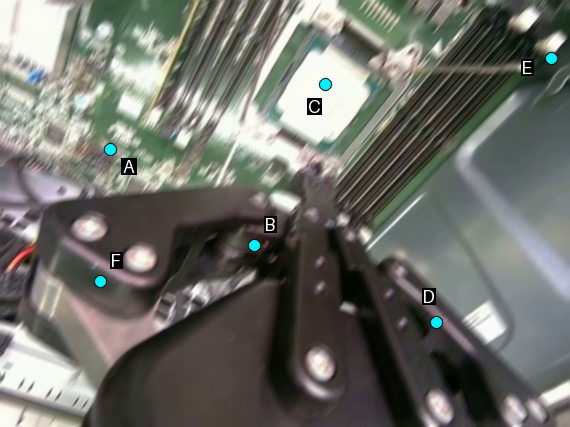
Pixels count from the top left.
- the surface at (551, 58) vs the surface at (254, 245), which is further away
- the surface at (551, 58)
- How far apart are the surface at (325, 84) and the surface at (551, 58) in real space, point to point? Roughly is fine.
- about 5 in
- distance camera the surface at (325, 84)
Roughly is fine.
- about 8 in
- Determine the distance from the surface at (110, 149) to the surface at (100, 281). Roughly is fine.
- about 8 in
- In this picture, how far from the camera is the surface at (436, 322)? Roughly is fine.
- about 4 in
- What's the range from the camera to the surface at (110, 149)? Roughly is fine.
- about 9 in
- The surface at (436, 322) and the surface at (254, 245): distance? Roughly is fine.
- about 2 in
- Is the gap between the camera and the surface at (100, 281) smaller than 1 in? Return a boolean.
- false
